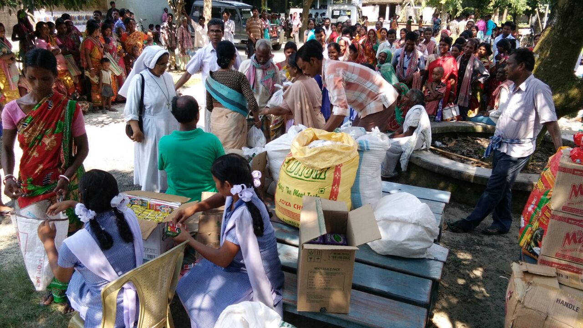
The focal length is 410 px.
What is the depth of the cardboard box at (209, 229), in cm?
249.2
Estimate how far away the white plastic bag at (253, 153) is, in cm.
336.3
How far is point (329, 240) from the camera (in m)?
2.279
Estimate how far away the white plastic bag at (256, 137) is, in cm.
426.2
